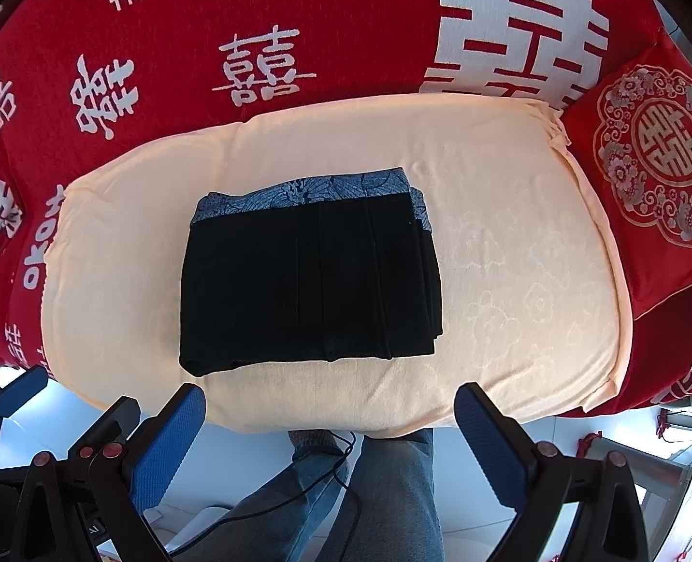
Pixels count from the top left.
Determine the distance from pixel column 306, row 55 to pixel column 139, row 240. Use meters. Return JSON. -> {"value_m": 0.410}
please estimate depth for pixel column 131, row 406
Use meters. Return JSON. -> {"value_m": 0.116}
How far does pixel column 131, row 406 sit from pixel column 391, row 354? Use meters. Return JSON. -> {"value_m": 0.216}
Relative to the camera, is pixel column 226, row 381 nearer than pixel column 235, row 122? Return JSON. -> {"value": true}
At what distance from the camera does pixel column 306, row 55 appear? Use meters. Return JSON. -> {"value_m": 0.368}
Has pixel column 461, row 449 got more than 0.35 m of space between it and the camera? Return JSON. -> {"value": true}
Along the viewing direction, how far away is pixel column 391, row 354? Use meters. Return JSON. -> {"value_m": 0.266}
